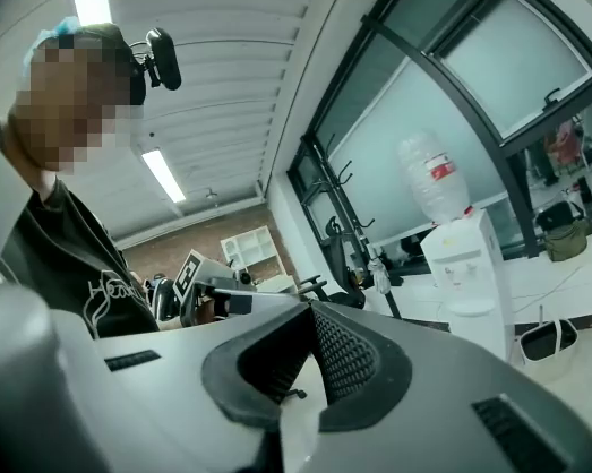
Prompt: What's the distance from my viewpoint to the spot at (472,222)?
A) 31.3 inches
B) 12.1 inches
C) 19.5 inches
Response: C

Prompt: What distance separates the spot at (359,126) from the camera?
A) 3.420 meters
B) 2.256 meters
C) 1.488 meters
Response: C

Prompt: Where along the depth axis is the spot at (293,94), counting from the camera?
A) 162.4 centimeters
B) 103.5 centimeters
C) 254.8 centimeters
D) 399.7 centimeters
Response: A

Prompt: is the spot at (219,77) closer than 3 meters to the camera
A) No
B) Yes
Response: B

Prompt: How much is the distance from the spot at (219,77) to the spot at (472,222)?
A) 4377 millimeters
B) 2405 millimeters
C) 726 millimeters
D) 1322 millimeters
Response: B

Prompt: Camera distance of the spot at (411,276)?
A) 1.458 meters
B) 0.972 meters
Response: A

